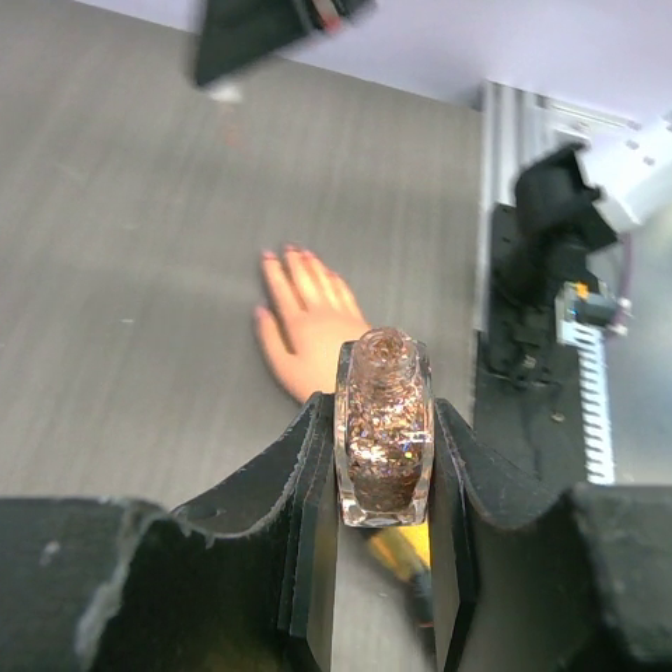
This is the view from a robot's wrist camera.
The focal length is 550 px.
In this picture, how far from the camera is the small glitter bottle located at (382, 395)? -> 4.3 inches
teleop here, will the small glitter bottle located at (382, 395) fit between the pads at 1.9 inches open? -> yes
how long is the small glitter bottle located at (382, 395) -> 1.7 inches
